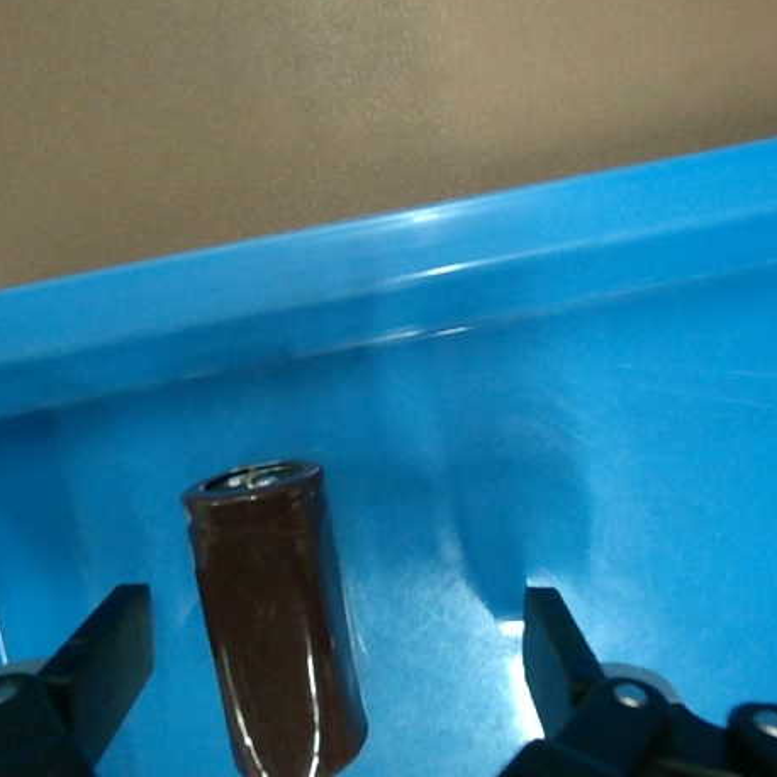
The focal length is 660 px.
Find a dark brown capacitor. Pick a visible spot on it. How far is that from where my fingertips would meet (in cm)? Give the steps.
Where the fingertips would meet: at (337, 625), depth ≈ 16.4 cm
Dark brown capacitor: at (258, 518), depth ≈ 12.9 cm
Ahead = object depth − fingertip depth = 12.9 − 16.4 = -3.5 cm
Right of the fingertips ≈ -1.3 cm
Down from the fingertips ≈ -3.4 cm
Straight-line distance = √(ahead² + right² + down²) = √((-3.5)² + (-1.3)² + (-3.4)²) = 5.0 cm
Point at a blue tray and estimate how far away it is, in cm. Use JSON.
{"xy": [623, 387], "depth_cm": 15.5}
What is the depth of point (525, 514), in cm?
15.7
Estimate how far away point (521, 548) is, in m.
0.157
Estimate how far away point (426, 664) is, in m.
0.159
